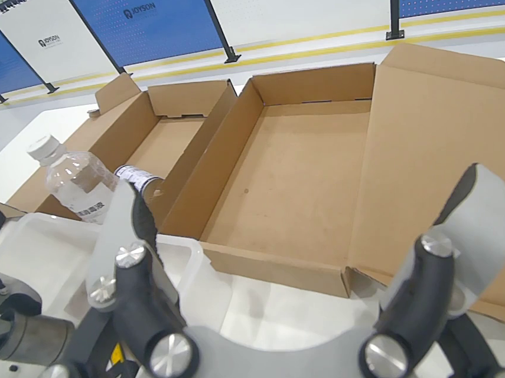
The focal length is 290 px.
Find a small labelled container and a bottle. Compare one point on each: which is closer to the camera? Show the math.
Small labelled container: pixel (145, 182), depth ~ 41.3 cm
Bottle: pixel (79, 178), depth ~ 30.6 cm
Depths: 30.6 < 41.3
Closer to the camera: bottle
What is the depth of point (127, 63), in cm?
319.7
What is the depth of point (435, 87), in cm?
37.7
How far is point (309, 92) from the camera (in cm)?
48.5
